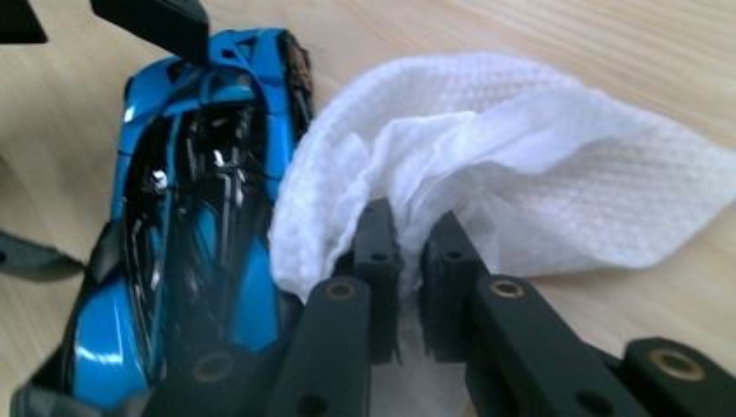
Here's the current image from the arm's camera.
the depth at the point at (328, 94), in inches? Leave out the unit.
5.9
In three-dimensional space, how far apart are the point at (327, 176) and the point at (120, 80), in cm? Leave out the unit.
16.4
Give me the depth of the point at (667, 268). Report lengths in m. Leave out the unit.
0.096
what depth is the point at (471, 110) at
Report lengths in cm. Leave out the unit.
9.6
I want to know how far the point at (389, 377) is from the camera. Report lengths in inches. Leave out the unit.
3.1
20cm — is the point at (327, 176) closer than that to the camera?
Yep.
